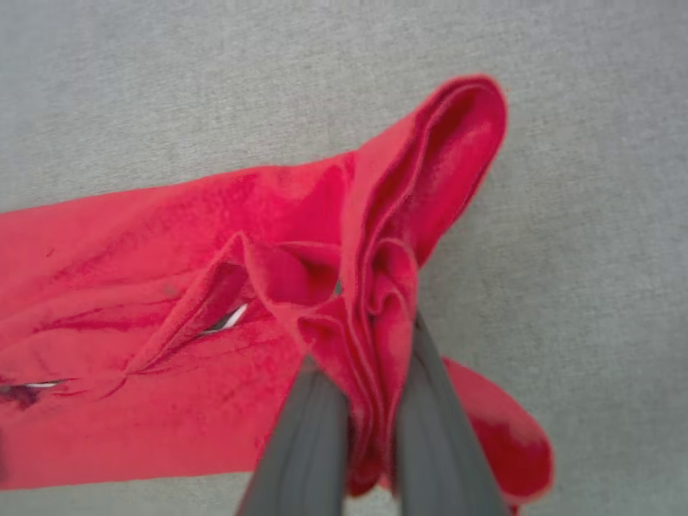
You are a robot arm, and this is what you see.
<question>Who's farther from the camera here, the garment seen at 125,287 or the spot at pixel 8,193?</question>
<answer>the spot at pixel 8,193</answer>
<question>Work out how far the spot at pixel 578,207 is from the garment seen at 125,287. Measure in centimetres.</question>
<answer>21.1 centimetres</answer>
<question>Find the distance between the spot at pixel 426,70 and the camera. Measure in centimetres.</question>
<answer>16.0 centimetres</answer>
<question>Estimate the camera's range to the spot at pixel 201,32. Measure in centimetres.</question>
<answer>18.7 centimetres</answer>
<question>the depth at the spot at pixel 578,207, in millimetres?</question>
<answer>142 millimetres</answer>
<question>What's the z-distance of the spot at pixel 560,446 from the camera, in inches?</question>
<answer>5.5 inches</answer>
